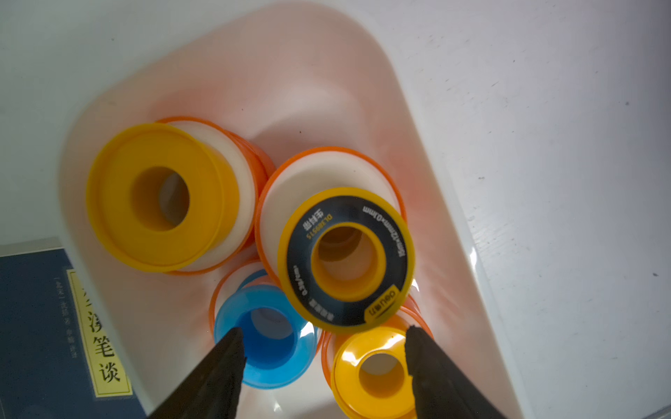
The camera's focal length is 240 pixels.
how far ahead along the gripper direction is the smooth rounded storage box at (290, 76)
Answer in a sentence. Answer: The smooth rounded storage box at (290, 76) lies ahead of the gripper tips, along the gripper axis, by 0.090 metres.
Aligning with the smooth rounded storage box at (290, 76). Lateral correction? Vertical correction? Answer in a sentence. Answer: Aligning the claw with the smooth rounded storage box at (290, 76) in the gripper's frame takes 0.024 metres to the left and 0.090 metres up.
